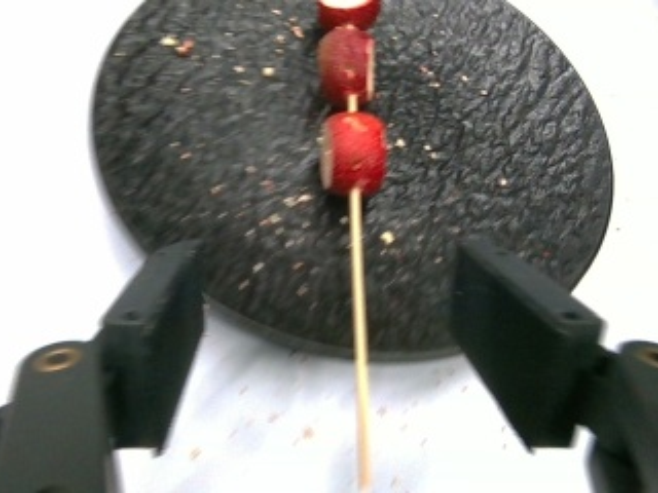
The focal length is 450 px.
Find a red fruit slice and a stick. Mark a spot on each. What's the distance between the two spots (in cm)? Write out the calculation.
Red fruit slice: at (354, 130), depth ≈ 15.5 cm
Stick: at (360, 311), depth ≈ 14.2 cm
Gap in the image plane ≈ 6.1 cm
Depth gap = 15.5 - 14.2 = 1.3 cm
Distance = sqrt(gap in the image plane^2 + depth gap^2) = sqrt(6.1^2 + 1.3^2) = 6.2 cm
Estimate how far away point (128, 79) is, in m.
0.177
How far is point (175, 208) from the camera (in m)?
0.157
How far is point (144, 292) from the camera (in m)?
0.079
